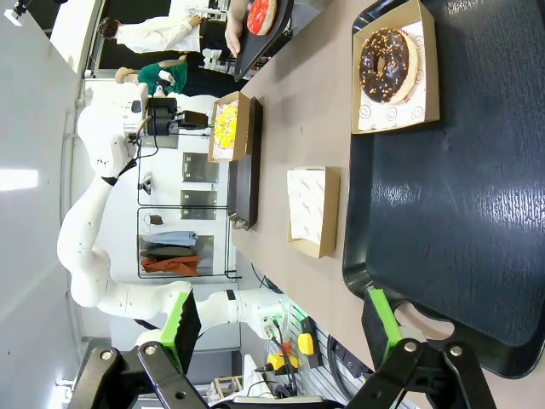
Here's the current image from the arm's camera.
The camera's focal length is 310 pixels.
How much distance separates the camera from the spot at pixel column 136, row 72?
2.59 m
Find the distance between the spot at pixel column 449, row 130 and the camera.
0.27 m
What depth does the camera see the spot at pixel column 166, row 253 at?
4.08 m
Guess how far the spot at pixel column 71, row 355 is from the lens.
3.21 m
